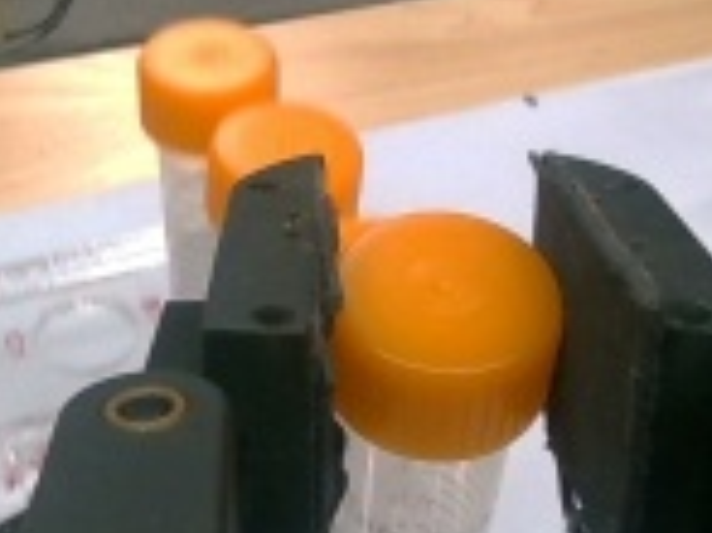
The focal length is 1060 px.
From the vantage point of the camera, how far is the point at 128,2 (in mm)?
1650

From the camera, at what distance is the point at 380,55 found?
1.345ft

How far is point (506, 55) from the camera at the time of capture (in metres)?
0.419

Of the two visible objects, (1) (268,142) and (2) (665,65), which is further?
(2) (665,65)

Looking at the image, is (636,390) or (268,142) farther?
(268,142)

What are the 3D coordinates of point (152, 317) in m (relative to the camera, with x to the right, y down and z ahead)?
(-0.036, 0.009, 0.183)

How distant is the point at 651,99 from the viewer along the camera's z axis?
1.204 ft

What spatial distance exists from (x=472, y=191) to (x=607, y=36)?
149 mm

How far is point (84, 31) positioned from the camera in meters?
1.578

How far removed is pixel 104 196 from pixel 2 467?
0.159 m

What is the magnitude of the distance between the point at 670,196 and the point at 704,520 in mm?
260

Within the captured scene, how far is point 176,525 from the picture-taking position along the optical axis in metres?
0.061

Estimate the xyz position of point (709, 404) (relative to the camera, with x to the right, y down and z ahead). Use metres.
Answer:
(0.026, 0.010, 0.079)

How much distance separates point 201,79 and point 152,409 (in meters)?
0.083

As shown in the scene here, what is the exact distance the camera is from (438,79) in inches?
15.83

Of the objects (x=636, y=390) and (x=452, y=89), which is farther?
(x=452, y=89)

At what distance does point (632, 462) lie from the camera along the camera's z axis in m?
0.081
